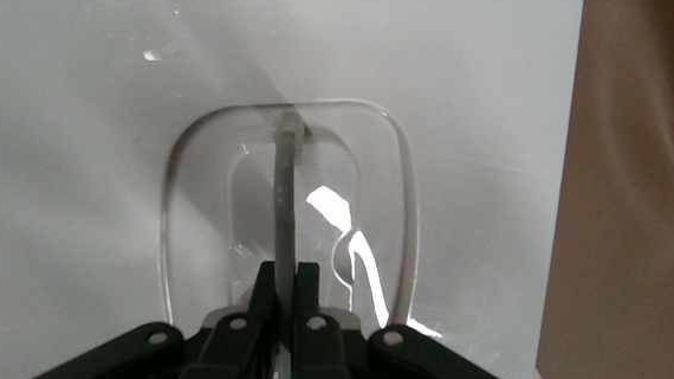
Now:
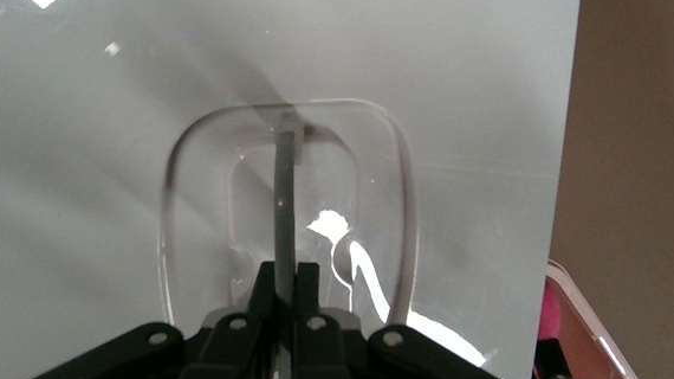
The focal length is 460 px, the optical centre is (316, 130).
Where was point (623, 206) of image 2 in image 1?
hidden
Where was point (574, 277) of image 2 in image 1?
hidden
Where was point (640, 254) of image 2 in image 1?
[558, 271]
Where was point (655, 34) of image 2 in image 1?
hidden
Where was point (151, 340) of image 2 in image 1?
on the gripper
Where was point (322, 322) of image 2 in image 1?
on the gripper
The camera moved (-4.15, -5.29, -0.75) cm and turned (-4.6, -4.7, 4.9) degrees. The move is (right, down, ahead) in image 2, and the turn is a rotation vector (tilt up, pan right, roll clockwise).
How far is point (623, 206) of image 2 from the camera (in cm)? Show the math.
Same point in image 1: hidden, so can't triangulate
Depth by eye ≈ 56.9 cm
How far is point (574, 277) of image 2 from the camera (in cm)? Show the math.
Same point in image 1: hidden, so can't triangulate
Depth by eye ≈ 61.1 cm
